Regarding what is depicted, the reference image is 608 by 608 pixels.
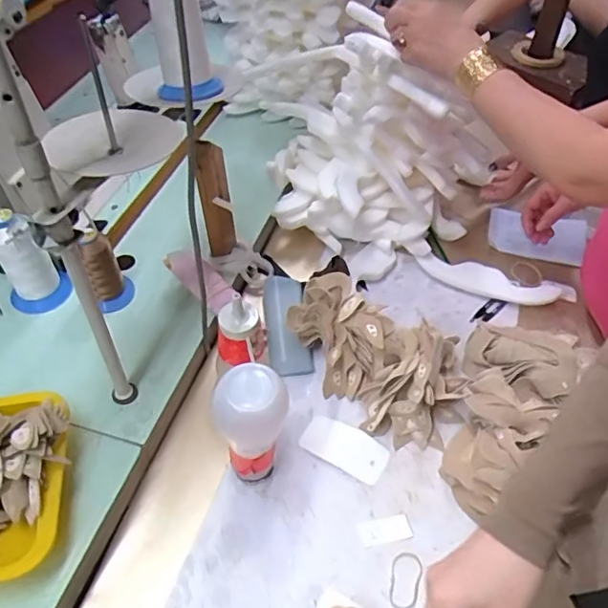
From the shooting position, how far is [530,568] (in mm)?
384

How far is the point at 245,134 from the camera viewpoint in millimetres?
1032

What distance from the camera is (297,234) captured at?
862mm

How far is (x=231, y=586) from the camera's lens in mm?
548

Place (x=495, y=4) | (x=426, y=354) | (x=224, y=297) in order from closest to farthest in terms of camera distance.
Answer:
1. (x=426, y=354)
2. (x=224, y=297)
3. (x=495, y=4)

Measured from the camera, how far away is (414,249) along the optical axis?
0.81m

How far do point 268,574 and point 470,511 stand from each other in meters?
0.22

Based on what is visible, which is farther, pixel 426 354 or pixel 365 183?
pixel 365 183

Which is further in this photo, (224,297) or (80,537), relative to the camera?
(224,297)

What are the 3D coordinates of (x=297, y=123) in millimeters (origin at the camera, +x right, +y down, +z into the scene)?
(-11, -332, 1026)

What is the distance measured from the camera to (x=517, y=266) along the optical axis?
835 mm

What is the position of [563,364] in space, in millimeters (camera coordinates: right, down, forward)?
(320, 75, 687)

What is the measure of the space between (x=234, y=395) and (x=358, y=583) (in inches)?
9.18

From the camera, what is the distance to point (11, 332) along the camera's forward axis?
0.72 metres

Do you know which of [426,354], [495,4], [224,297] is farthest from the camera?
[495,4]

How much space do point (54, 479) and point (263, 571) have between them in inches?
8.87

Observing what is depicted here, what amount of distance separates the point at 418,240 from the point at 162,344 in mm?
387

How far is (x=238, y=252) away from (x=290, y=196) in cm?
12.0

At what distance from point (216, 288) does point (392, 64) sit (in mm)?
354

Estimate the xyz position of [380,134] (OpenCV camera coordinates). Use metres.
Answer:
(0.102, -0.224, 0.736)

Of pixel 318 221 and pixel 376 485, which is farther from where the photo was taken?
pixel 318 221

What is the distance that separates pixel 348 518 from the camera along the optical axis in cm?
59.1

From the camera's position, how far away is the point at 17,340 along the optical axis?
0.71m
